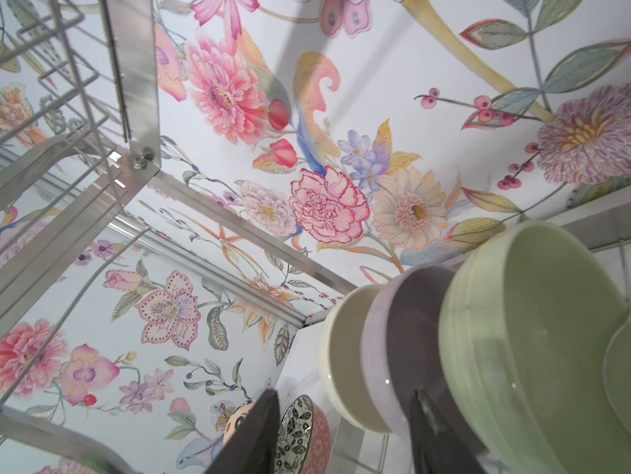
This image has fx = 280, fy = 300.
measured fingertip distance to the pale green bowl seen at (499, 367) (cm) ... 6.0
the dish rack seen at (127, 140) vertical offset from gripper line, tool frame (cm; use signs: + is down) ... -4.9
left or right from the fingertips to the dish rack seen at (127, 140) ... left
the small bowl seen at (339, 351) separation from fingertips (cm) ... 13.5
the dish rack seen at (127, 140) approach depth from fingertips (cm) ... 20.3
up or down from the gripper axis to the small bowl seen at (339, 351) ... down
